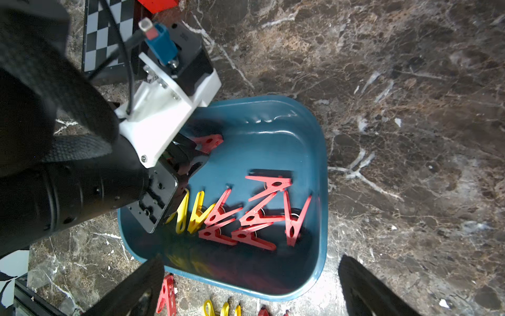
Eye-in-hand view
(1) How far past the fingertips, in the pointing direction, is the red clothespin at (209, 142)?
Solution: roughly 6.2 inches
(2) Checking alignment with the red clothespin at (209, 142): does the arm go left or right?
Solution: left
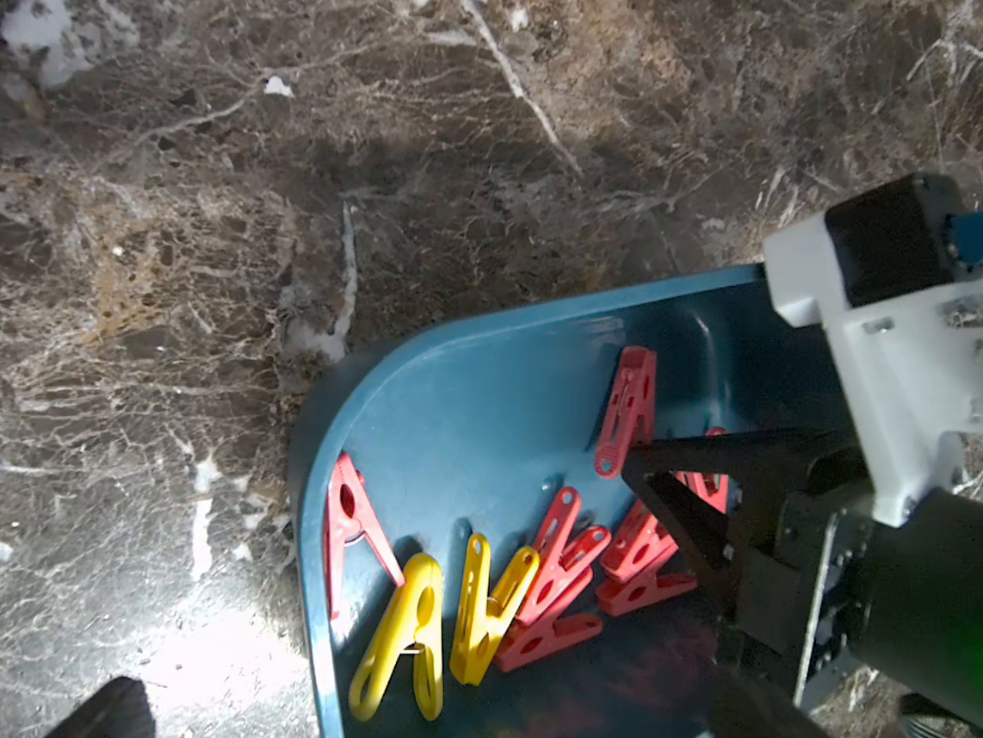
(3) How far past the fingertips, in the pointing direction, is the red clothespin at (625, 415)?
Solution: roughly 6.4 inches
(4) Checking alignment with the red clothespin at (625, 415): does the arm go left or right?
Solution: right
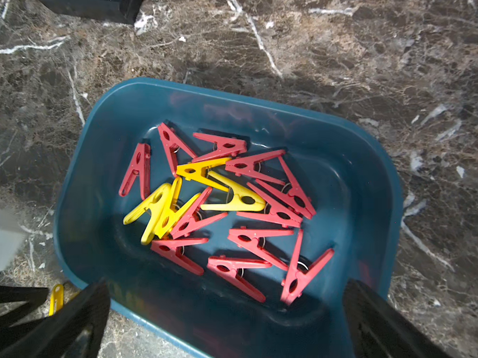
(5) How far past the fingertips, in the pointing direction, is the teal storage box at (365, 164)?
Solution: roughly 3.5 inches
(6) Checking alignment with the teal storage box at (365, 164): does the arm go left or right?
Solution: right
